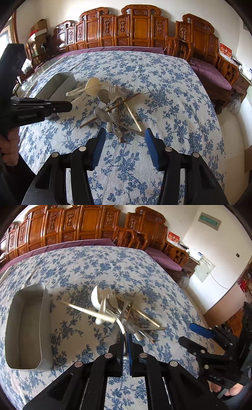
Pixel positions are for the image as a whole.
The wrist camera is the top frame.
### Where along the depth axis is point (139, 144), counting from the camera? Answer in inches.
7.9 inches.

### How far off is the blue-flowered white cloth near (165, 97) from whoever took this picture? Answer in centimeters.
29.3 centimeters.

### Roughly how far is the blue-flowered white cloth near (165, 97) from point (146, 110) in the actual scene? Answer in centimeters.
8.9 centimeters.

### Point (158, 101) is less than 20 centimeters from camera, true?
No.

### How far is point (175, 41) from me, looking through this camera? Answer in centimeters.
54.0 centimeters.

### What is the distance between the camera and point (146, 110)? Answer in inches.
10.2 inches.

